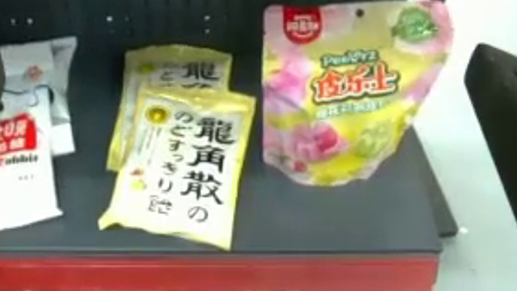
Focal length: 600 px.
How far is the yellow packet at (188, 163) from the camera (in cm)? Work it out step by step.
Real size ≈ 11.5 cm
Endpoints: (132, 153), (239, 173)
Size in pixels = √((239 − 132)² + (173 − 153)²) = 109 px
Distance = focal length × real size ÷ size in pixels = 600 × 11.5 ÷ 109 = 63.3 cm
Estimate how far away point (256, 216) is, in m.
0.618
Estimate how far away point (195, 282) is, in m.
0.599
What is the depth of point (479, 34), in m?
1.548
